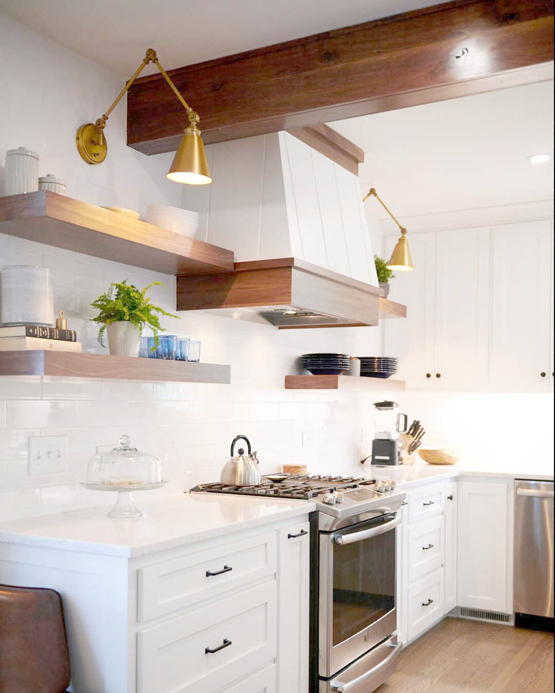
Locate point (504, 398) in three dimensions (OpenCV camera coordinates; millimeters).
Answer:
(1628, 374, 5227)

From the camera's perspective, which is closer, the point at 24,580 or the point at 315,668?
the point at 24,580

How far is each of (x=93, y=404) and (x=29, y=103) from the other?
1.11 m

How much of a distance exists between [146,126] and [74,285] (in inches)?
28.9

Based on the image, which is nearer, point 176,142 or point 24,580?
point 24,580

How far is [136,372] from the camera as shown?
2.53 metres

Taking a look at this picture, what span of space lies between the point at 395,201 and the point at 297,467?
1951 mm

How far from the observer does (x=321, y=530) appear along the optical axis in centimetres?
295

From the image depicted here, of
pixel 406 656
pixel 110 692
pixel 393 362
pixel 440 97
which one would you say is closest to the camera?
pixel 110 692

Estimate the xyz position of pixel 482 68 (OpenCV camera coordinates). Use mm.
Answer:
(642, -874, 2285)

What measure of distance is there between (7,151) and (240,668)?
1.91 m

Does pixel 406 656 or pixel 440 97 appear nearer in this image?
pixel 440 97

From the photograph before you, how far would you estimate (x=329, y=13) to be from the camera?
2436 mm

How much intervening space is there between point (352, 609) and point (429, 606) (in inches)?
47.4

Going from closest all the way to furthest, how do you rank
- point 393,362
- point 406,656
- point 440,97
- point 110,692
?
point 110,692 → point 440,97 → point 406,656 → point 393,362

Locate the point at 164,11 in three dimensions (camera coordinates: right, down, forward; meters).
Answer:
(-0.38, -1.12, 2.44)

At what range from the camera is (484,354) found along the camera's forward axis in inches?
195

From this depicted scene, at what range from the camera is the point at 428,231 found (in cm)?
521

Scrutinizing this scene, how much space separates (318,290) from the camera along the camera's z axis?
3.26 meters

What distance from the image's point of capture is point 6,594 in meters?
2.12

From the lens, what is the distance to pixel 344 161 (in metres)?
3.80

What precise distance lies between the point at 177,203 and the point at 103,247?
73cm

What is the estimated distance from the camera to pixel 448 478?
445cm
